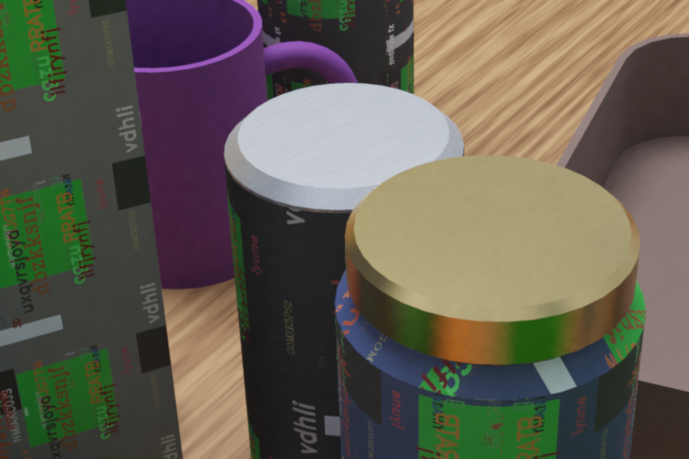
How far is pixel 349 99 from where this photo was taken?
39.9cm

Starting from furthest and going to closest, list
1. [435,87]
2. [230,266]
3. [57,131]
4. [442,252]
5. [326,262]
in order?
[435,87], [230,266], [326,262], [57,131], [442,252]

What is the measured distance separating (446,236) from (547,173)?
3.5 cm

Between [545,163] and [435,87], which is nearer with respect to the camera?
[545,163]

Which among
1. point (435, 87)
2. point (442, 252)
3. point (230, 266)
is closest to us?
point (442, 252)

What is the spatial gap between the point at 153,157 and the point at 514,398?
0.25 m

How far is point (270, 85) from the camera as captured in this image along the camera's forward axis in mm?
594

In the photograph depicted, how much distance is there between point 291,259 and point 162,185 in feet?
0.48

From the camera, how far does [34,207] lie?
0.33 m

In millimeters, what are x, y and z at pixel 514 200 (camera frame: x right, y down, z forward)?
(38, -6, 312)

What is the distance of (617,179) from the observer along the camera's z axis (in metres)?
0.58

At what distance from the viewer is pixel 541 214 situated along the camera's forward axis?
1.007 feet

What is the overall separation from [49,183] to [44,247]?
0.02m

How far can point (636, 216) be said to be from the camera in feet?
1.84

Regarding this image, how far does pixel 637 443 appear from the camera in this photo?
41.5 cm

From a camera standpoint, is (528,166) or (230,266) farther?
(230,266)

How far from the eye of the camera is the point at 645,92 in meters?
0.59

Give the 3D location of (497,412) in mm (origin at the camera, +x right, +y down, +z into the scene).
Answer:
(32, 38, 288)

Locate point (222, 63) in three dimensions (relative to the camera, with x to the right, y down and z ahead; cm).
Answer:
(-4.3, -5.8, 48.9)

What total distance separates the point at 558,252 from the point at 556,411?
0.03 metres

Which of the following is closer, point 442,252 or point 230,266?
point 442,252

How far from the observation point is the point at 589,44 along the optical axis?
2.284ft

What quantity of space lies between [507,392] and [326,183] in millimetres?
95
